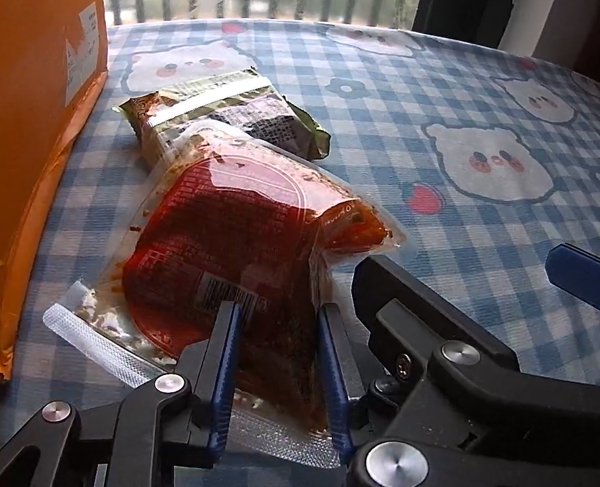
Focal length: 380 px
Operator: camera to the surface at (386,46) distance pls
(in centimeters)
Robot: 31.4cm.
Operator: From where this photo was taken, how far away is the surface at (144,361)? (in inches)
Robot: It's 4.6in away.
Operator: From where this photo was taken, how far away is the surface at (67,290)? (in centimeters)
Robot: Its depth is about 13.3cm.
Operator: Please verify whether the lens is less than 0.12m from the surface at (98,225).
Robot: no
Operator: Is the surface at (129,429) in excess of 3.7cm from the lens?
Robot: yes
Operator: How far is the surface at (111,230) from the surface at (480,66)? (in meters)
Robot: The distance is about 0.363m.
